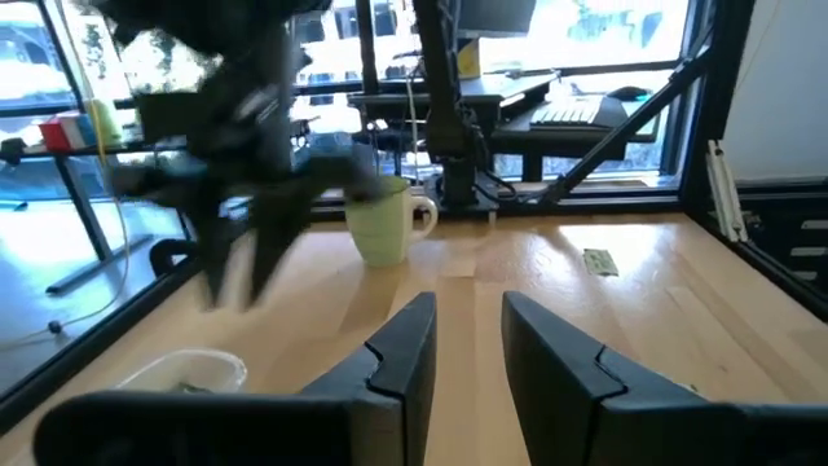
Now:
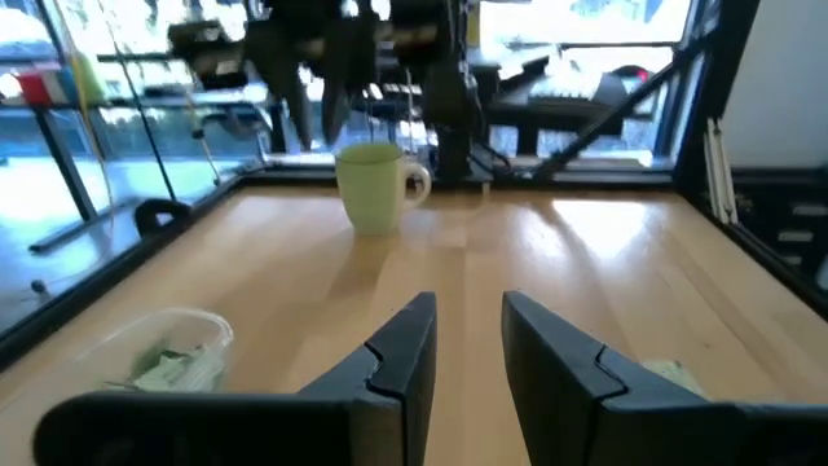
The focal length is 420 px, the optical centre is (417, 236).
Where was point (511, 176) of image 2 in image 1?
[516, 202]
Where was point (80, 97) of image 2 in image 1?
[98, 142]
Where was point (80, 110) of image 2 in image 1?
[98, 155]
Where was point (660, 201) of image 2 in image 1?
[667, 222]
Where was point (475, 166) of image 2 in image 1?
[480, 195]
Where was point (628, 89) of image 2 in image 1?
[628, 112]
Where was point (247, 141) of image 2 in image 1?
hidden
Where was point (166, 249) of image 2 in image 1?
[180, 289]
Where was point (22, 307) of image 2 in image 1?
[41, 349]
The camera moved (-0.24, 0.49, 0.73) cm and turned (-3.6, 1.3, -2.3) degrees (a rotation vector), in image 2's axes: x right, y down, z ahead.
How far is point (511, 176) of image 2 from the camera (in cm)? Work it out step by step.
In image 1: (516, 202)
Lens distortion: small
Without the rotation = (516, 202) rotated by (3.6, -1.3, 2.3) degrees = (508, 179)
Parallax in x = 508 - 511 = -3 px, too small to triangulate
Depth by eye ≈ 67.4 cm
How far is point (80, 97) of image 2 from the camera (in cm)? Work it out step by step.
In image 1: (98, 142)
Lens distortion: small
Without the rotation = (98, 142) rotated by (3.6, -1.3, 2.3) degrees = (82, 98)
Parallax in x = 82 - 80 = 2 px, too small to triangulate
Depth by eye ≈ 176.9 cm
